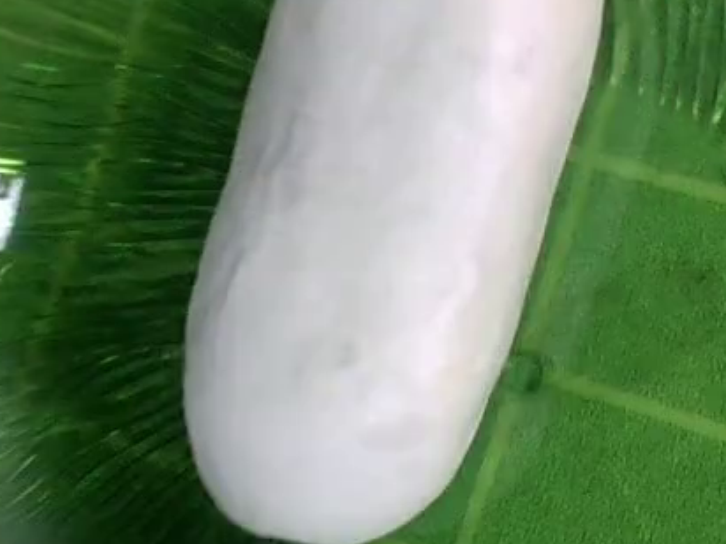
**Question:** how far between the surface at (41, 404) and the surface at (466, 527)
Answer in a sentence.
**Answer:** As the crow flies, the surface at (41, 404) to the surface at (466, 527) is 3.3 inches.

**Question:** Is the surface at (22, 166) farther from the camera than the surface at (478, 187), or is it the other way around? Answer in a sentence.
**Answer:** As for the surface at (22, 166) and the surface at (478, 187), the farther away is the surface at (22, 166).

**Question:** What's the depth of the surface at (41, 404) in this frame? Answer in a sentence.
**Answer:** In this image, the depth of the surface at (41, 404) is roughly 11.7 inches.

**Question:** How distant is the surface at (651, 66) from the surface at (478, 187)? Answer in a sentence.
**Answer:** Between the surface at (478, 187) and the surface at (651, 66), the distance is 2.1 inches.

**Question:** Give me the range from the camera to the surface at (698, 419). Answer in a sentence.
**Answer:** The distance from the camera to the surface at (698, 419) is 10.7 inches.

